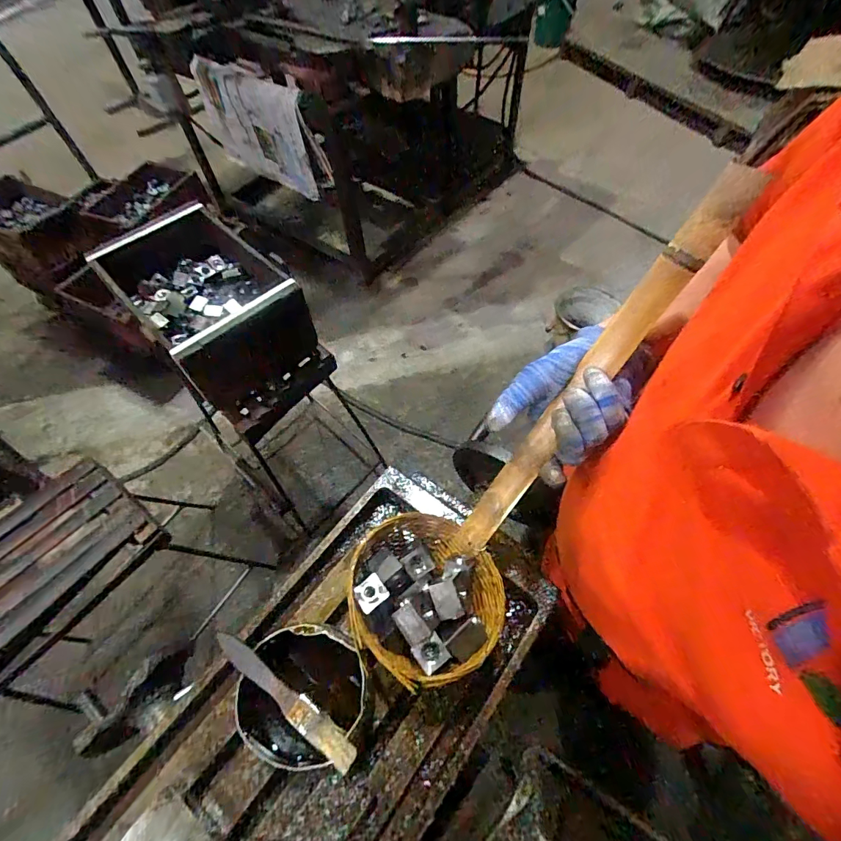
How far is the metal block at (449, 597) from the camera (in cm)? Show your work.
Edge pixels: (439, 580), (455, 620)
Physical size: about 3.8 cm
Size in the image = sqrt((455 - 439)^2 + (620 - 580)^2) = 43 px
Focal length: about 410 px
Distance from the camera = focal length * physical size / size in the image = 410 * 3.8 / 43 = 36.2 cm
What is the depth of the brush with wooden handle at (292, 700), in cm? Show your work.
Edge pixels: (222, 633), (353, 763)
Physical size: about 15.5 cm
Size in the image = sqrt((353 - 222)^2 + (763 - 633)^2) = 185 px
Distance from the camera = focal length * physical size / size in the image = 410 * 15.5 / 185 = 34.4 cm
